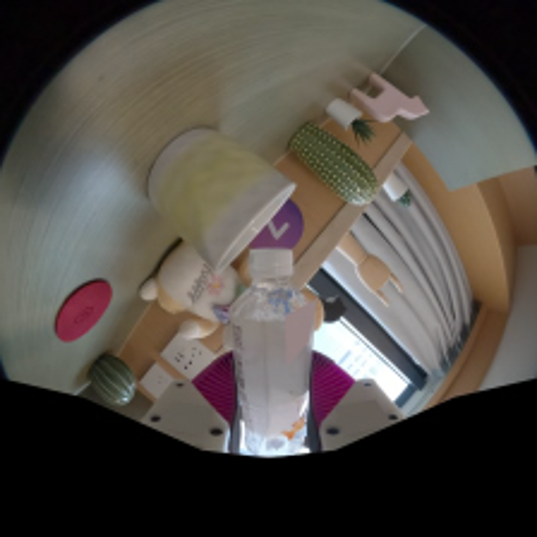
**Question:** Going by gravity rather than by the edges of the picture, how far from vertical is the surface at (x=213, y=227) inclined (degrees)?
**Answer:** ~6°

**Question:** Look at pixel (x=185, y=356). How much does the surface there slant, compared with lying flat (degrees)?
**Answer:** ~90°

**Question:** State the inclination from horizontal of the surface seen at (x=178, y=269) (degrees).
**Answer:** ~83°

